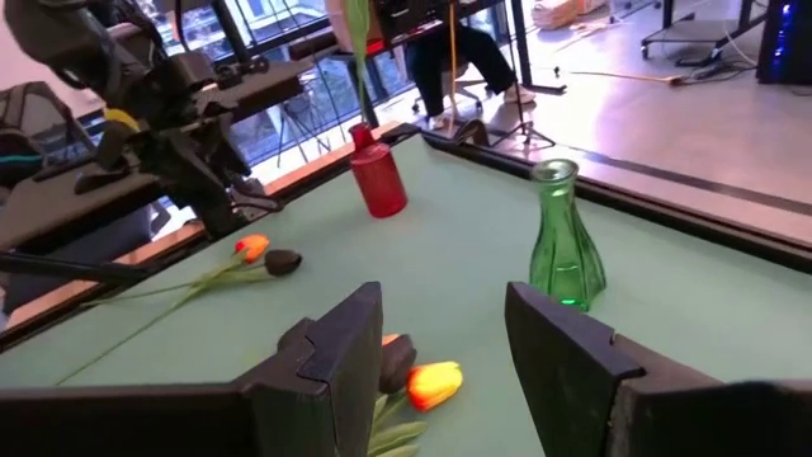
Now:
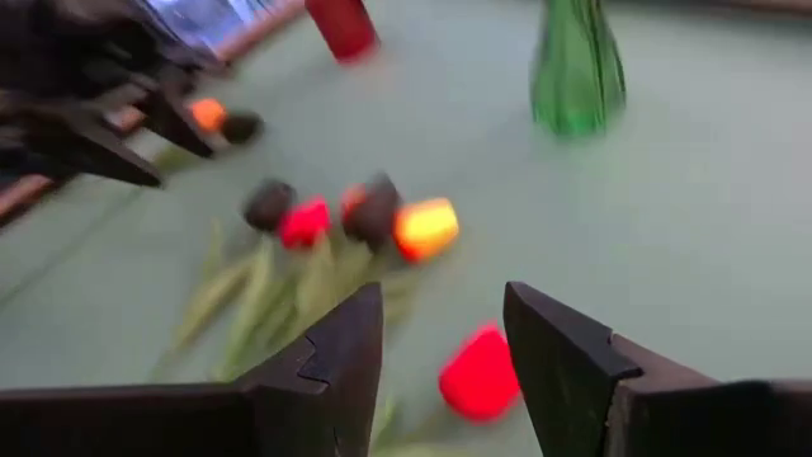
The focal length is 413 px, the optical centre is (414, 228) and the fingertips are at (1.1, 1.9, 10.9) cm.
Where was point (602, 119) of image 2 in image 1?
[585, 300]
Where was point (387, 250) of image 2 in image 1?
[400, 401]
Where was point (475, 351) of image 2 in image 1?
out of view
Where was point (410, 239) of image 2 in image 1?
[422, 391]
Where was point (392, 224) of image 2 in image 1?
[407, 377]
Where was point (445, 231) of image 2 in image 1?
[452, 384]
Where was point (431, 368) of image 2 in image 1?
out of view
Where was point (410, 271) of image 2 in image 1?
[420, 419]
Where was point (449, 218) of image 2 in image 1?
[456, 375]
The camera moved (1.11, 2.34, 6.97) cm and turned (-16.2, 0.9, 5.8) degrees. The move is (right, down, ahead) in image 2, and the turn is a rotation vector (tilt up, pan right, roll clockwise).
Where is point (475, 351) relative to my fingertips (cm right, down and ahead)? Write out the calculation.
Match in image 1: out of view, so can't triangulate
Depth ≈ 20.2 cm
Right of the camera = (x - centre x) × depth / focal length = (475 - 414) × 20.2 / 413 = 3.0 cm
Down from the camera = (y - centre y) × depth / focal length = (351 - 228) × 20.2 / 413 = 6.0 cm
From the fingertips = (right, down, depth) - fingertips = (3.0, 6.0, 20.2) - (1.1, 1.9, 10.9) = (1.9, 4.1, 9.3) cm
If I closed now, would that point be between the fingertips? no
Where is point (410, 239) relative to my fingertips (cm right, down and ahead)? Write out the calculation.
Match in image 1: (422, 391)
Lens distortion: small
Without the rotation = (422, 391) rotated by (16.2, -0.9, -5.8) degrees = (425, 266)
Parallax in y = 266 - 239 = 27 px
Pixels from centre = 266 - 228 = 38 px
Depth = (focal length × move down - pixels from centre × move ahead) / parallax = (413 × 2.34 - 38 × 6.97) / 27 = (966.42 - 264.86) / 27 = 701.56 / 27 = 26.0 cm
Right of the camera = (x - centre x) × depth / focal length = (410 - 414) × 26.0 / 413 = -0.3 cm
Down from the camera = (y - centre y) × depth / focal length = (239 - 228) × 26.0 / 413 = 0.7 cm
From the fingertips = (right, down, depth) - fingertips = (-0.3, 0.7, 26.0) - (1.1, 1.9, 10.9) = (-1.4, -1.2, 15.1) cm
If I closed now, would that point be between the fingertips? no
